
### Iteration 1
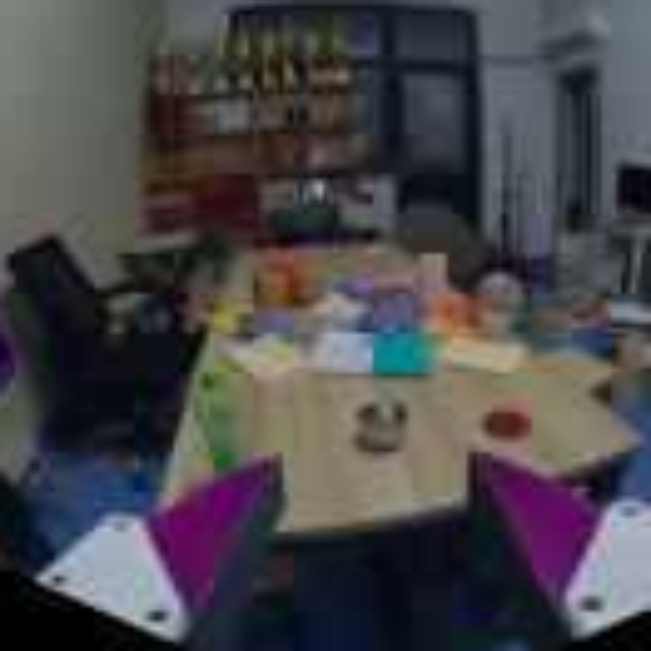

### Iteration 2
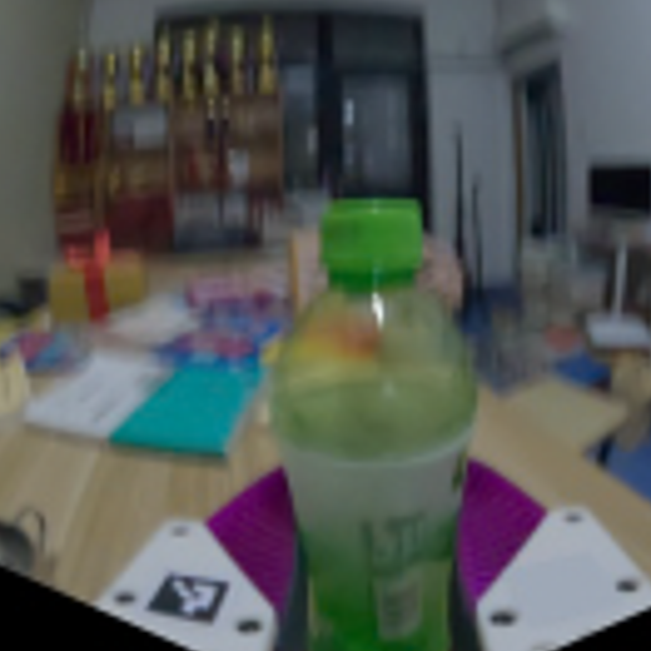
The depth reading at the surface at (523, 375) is 5 ft.
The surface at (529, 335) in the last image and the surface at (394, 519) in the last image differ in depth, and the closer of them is the surface at (394, 519) in the last image.
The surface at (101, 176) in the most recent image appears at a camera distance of 9 ft.
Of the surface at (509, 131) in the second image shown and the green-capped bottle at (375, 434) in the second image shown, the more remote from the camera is the surface at (509, 131) in the second image shown.
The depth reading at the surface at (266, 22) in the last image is 9 ft.
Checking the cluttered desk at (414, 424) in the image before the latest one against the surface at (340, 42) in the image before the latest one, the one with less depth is the cluttered desk at (414, 424) in the image before the latest one.
